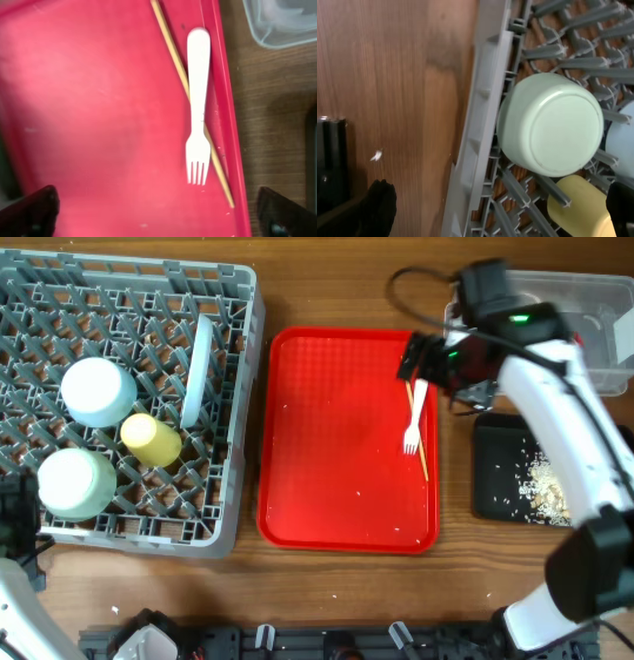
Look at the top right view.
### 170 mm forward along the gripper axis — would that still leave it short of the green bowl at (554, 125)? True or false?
false

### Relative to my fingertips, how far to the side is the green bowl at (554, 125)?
51 mm to the right

